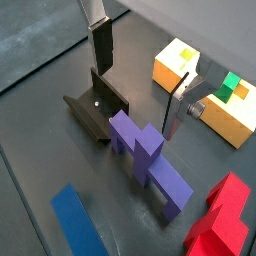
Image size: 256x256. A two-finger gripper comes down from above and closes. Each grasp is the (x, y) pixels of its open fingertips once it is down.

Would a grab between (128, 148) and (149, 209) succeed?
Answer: No

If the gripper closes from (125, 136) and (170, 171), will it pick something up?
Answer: Yes

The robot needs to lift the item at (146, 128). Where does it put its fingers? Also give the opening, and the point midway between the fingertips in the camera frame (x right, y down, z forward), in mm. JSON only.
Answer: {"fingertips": [[132, 178], [159, 128]], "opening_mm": 82, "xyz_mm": [35, 28, 248]}

